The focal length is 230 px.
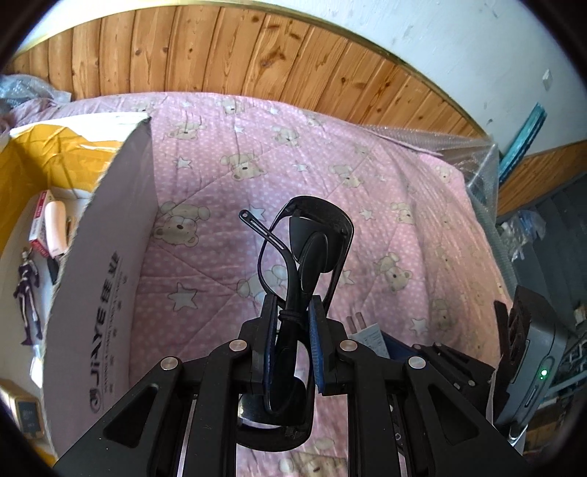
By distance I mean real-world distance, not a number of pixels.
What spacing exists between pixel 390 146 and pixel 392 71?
0.210m

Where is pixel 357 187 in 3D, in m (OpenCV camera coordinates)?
(0.115, -0.096, 0.368)

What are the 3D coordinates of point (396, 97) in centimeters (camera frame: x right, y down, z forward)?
(27.4, -38.0, 45.2)

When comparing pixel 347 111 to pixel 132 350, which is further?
pixel 347 111

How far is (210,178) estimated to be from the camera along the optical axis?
0.272 metres

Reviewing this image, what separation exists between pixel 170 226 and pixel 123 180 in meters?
0.108

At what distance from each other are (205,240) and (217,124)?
0.233m

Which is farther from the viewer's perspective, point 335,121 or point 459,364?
point 335,121

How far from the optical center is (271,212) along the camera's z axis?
27.5cm

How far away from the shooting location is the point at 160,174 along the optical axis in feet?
0.816

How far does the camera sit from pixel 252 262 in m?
0.232

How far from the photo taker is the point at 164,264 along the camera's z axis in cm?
19.7

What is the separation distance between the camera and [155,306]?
0.174 m

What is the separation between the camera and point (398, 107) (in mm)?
480

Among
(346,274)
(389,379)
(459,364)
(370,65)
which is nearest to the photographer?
(389,379)

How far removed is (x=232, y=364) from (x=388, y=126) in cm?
66.7

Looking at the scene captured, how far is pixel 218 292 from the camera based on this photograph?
203 mm
